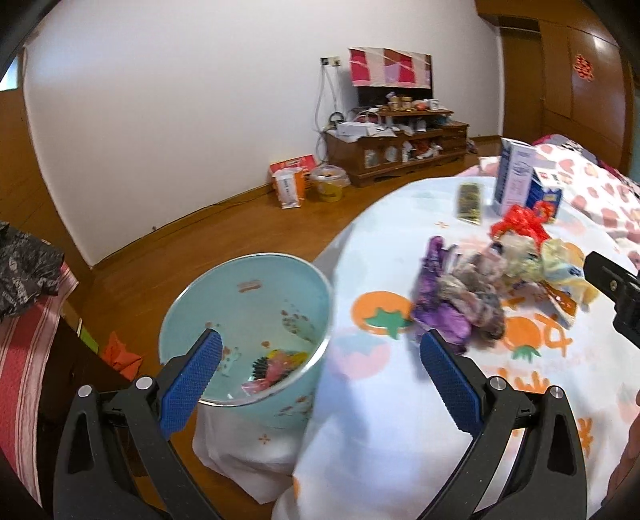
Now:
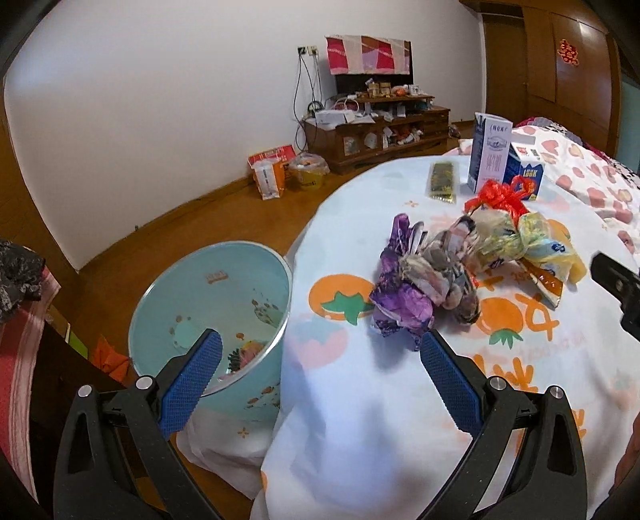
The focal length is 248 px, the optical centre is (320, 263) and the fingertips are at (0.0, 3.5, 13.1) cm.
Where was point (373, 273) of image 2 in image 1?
[411, 291]
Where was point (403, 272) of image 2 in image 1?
[442, 292]
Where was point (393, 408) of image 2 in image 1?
[428, 416]
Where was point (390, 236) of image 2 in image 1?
[424, 256]
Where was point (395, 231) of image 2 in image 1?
[430, 251]
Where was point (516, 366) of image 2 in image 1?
[534, 378]
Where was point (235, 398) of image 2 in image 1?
[269, 407]
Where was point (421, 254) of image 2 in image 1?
[456, 275]
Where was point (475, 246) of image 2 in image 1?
[502, 269]
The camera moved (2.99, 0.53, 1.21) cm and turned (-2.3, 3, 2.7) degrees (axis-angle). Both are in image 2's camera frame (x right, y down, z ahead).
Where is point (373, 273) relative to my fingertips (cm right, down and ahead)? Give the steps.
In image 1: (411, 291)
Lens distortion: too large to triangulate
Depth: about 23.7 cm
Right of the camera = (x - centre x) * depth / focal length = (373 - 320) * 23.7 / 248 = 5.1 cm
Down from the camera = (y - centre y) * depth / focal length = (273 - 263) * 23.7 / 248 = 1.0 cm
Offset = (right, down, depth) - fingertips = (5.1, 1.0, 23.7) - (0.0, 3.5, 13.1) = (5.1, -2.5, 10.6) cm
Between the fingers? no
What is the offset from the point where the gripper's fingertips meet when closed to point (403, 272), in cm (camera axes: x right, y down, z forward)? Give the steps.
In image 1: (442, 292)
Lens distortion: too large to triangulate
Depth: about 17.8 cm
Right of the camera: about 6.2 cm
Down from the camera: about 0.7 cm
Offset = (right, down, depth) - fingertips = (6.2, 0.7, 17.8) - (0.0, 3.5, 13.1) = (6.2, -2.8, 4.7) cm
Between the fingers? no
